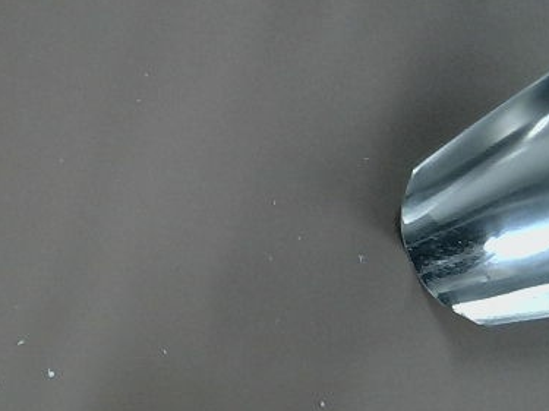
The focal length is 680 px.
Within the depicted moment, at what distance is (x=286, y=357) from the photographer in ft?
0.933

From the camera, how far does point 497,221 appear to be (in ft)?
0.894

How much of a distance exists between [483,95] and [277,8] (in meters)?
0.098

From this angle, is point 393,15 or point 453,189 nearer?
point 453,189

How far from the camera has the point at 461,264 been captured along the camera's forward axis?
0.276 m

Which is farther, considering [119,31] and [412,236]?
[119,31]

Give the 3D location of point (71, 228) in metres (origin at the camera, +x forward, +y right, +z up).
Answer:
(0.301, -0.091, -0.011)

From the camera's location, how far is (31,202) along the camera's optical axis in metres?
0.304

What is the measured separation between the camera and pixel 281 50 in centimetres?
30.5

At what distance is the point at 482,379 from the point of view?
0.277 meters

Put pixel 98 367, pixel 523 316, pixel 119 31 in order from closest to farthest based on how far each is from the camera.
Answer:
pixel 523 316 → pixel 98 367 → pixel 119 31

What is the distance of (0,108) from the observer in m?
0.312

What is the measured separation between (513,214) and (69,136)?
19.4 centimetres

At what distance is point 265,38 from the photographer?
307 millimetres

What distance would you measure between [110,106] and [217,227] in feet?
0.246

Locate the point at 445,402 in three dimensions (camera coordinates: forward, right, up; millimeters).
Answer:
(276, 70, -81)

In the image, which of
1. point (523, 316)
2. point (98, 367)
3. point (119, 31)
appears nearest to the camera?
point (523, 316)

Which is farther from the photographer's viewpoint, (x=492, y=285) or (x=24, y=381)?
(x=24, y=381)

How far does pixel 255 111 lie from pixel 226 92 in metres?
0.016

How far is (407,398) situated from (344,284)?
0.175 ft

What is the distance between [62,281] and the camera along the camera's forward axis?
0.976 feet

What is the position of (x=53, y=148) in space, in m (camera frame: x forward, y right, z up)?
(0.307, -0.101, 0.026)

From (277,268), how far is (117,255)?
7.1 centimetres
